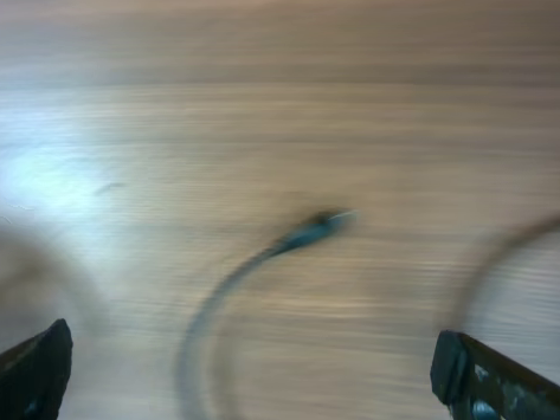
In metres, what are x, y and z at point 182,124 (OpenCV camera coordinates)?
(-0.066, -0.058, 0.258)

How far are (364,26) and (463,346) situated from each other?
0.740ft

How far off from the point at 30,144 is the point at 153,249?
0.12 m

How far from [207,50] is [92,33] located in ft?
0.28

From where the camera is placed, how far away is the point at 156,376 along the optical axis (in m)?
0.25

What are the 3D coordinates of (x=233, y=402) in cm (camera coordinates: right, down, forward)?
(-3.1, 12.7, 25.0)

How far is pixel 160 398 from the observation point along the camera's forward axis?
0.25 meters

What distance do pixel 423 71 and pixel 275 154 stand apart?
0.11m

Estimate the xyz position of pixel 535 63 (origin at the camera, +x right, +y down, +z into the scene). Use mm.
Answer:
(161, -93, 250)

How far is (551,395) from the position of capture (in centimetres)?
6.6

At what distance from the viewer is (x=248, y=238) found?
0.25 m

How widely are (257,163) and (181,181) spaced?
5.3cm

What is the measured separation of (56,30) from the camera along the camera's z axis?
0.867 ft

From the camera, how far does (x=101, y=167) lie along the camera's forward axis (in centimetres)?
25.9

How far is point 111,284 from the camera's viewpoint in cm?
25.6

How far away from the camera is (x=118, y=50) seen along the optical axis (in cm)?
26.2

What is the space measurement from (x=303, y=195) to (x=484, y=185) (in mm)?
114

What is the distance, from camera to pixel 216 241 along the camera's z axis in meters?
0.25
